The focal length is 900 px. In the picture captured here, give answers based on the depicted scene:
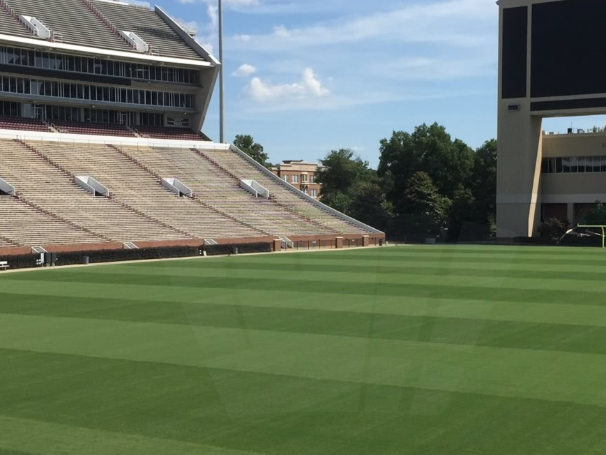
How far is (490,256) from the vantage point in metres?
66.2

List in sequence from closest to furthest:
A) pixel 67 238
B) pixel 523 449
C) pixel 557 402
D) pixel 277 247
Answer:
pixel 523 449 → pixel 557 402 → pixel 67 238 → pixel 277 247

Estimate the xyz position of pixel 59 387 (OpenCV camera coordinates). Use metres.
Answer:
(-5.56, 3.67, 20.67)

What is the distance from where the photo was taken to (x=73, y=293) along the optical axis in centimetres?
4043

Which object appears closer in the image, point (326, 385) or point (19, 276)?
point (326, 385)

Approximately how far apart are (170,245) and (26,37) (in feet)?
91.3

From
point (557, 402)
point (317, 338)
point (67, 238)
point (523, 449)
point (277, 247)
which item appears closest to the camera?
point (523, 449)

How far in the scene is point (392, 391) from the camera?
20.1 metres

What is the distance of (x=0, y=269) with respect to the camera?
2110 inches

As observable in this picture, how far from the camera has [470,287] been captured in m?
42.6

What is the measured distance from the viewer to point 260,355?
80.8ft

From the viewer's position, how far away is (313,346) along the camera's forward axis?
25976 millimetres

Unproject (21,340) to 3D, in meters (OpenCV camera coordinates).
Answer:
(-8.42, 3.41, 27.22)

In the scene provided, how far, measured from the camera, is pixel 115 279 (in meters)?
47.2

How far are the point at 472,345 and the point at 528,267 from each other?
1167 inches

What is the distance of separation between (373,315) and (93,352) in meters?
11.3

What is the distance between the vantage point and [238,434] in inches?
654

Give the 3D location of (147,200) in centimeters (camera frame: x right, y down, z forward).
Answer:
(-1244, -209, 7339)

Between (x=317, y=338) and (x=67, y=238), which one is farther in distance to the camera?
(x=67, y=238)

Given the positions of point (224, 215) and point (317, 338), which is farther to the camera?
point (224, 215)

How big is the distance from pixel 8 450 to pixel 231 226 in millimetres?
57281

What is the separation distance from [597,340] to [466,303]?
9.76 meters

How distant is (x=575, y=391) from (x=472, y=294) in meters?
19.8
